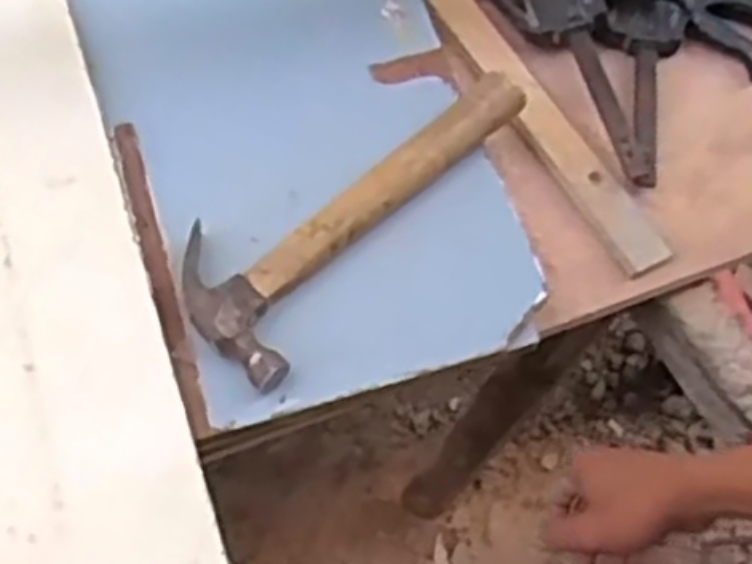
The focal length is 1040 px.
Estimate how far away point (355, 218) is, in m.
0.747
